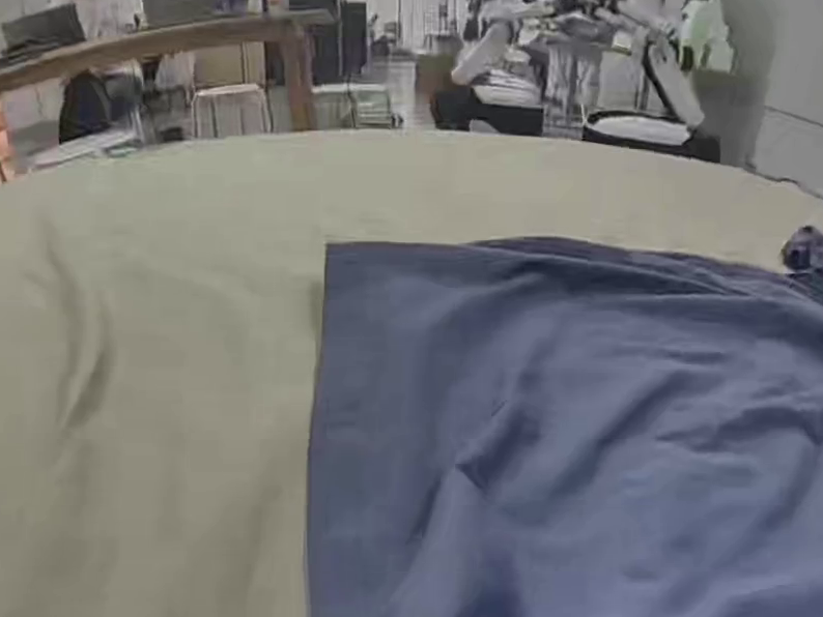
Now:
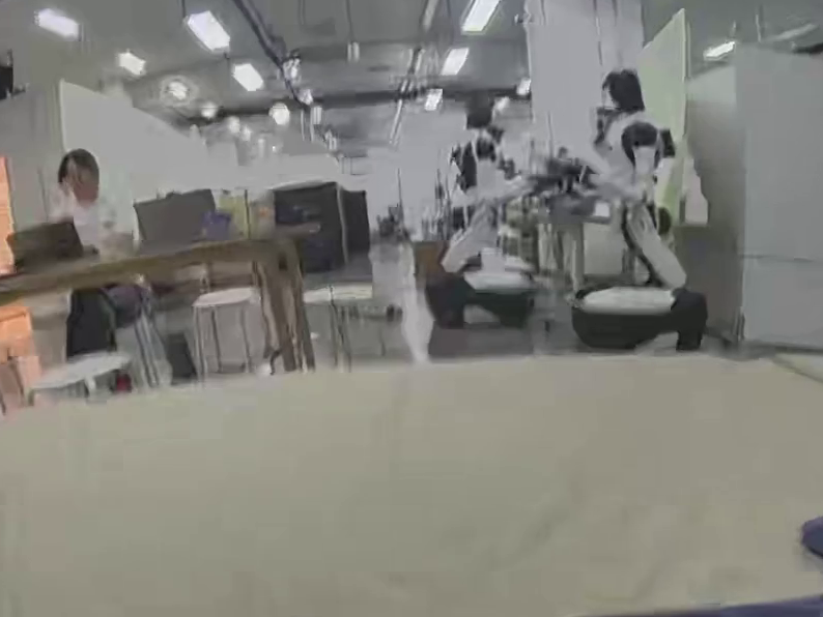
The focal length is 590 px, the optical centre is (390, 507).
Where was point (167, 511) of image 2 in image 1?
[229, 210]
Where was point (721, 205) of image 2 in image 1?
[748, 58]
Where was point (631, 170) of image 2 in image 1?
[660, 3]
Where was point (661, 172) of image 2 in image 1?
[690, 12]
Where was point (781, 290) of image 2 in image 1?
[799, 147]
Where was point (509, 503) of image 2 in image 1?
[569, 219]
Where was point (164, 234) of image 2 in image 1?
[172, 15]
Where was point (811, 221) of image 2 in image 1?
out of view
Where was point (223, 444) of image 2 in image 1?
[270, 171]
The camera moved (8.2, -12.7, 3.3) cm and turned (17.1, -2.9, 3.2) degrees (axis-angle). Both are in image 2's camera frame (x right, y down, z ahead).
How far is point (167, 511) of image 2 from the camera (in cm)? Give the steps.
In image 1: (229, 210)
Lens distortion: too large to triangulate
Depth ≈ 57.9 cm
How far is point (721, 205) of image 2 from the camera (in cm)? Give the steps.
In image 1: (748, 58)
Lens distortion: too large to triangulate
Depth ≈ 276.4 cm
